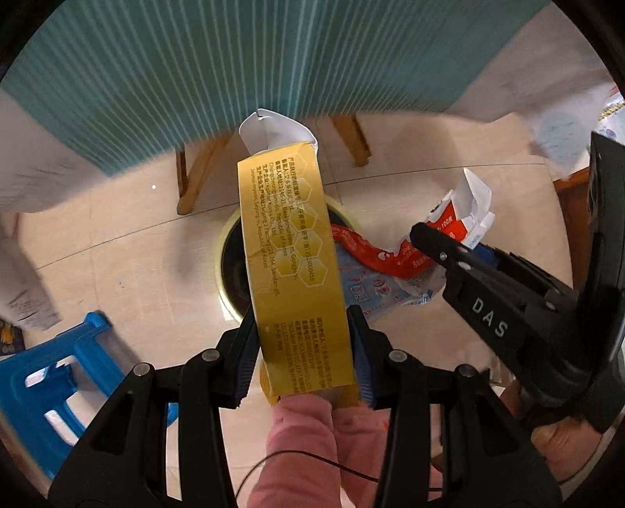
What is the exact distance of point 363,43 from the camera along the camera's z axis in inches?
3.21

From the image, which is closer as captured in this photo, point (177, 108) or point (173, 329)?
point (177, 108)

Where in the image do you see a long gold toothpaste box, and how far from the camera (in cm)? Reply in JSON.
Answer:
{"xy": [289, 250], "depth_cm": 10.3}

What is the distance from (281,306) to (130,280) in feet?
2.534

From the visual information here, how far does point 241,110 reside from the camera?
0.377ft

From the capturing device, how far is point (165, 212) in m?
0.657

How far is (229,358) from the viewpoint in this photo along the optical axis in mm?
76

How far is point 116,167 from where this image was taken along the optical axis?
11.2cm

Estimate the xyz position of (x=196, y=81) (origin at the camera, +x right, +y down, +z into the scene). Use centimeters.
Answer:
(-5.0, -7.5, 8.1)

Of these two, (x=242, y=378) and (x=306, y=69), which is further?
(x=306, y=69)

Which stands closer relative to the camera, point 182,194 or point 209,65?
point 209,65

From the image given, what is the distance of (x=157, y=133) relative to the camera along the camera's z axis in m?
0.104

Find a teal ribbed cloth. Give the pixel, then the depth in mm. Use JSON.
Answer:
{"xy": [234, 70], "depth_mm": 83}

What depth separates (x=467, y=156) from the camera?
2.685ft

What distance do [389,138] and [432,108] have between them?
696mm

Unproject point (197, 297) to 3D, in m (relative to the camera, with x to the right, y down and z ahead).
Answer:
(-0.327, 0.153, 0.645)

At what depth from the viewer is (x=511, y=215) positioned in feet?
2.686

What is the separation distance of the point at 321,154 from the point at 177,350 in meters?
0.761

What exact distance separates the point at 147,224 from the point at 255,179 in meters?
0.728

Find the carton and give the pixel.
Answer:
[461,211]

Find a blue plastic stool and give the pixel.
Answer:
[51,383]
